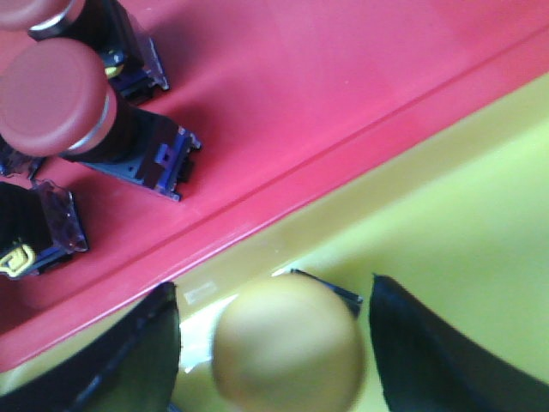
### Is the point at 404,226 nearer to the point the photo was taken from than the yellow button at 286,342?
No.

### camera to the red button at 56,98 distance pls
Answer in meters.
About 0.129 meters.

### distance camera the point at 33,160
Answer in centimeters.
About 21.3 centimeters.

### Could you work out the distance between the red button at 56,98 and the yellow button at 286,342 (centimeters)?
About 9.8 centimeters.

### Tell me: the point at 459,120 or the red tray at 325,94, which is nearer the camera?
The point at 459,120.

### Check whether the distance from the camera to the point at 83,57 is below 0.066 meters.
No.

